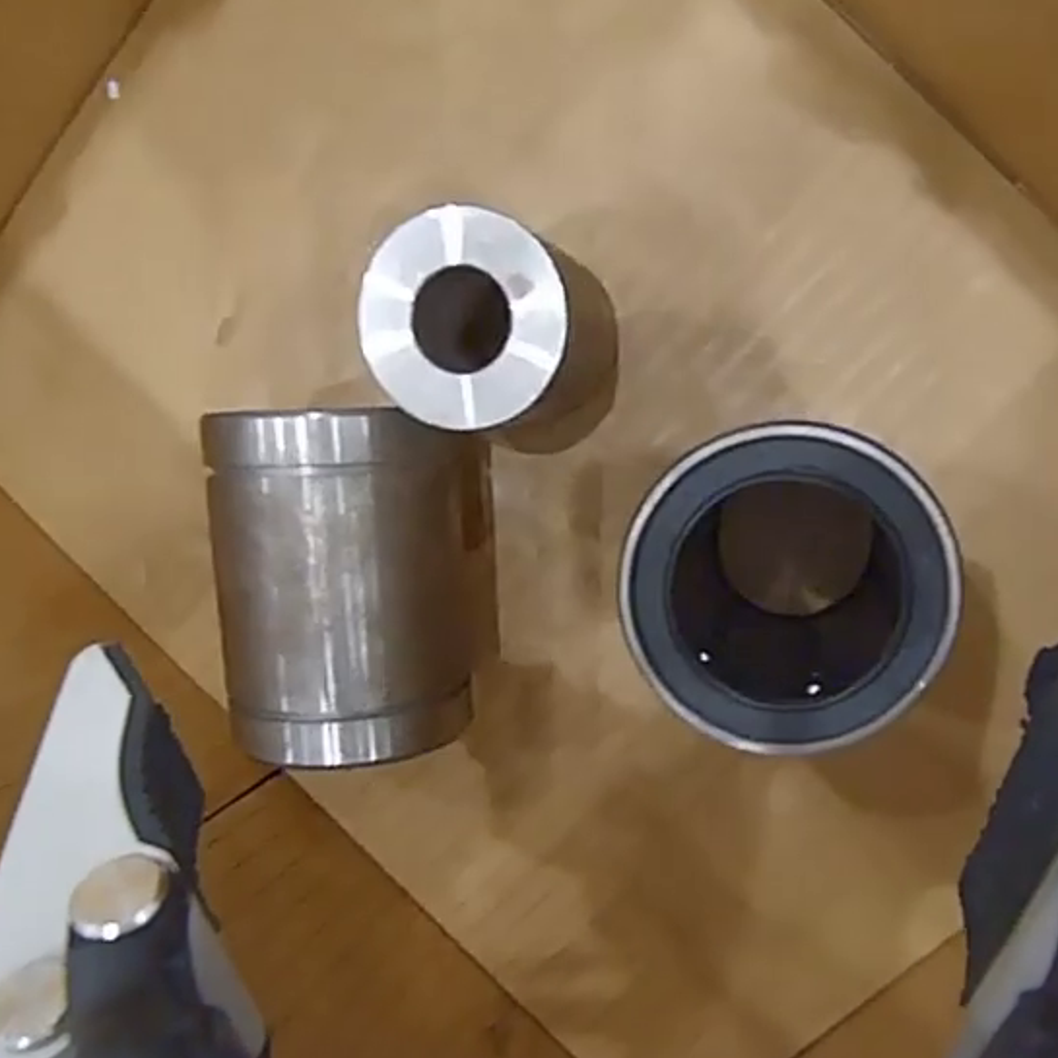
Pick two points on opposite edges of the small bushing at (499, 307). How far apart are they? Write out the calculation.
Physical size ≈ 3.7 cm
Opposite edges: (420, 419), (544, 244)
Size in pixels = √((544 - 420)² + (419 - 244)²) = 214 px
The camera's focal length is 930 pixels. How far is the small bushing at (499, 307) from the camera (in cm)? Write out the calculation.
Distance from the camera = focal length × physical size / size in pixels = 930 × 3.7 / 214 = 16.1 cm
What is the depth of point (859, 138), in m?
0.19
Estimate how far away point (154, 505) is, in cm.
23.1
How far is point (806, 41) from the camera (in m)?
0.18
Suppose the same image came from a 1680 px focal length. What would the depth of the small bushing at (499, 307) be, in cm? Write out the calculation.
Distance from the camera = focal length × physical size / size in pixels = 1680 × 3.7 / 214 = 29.0 cm
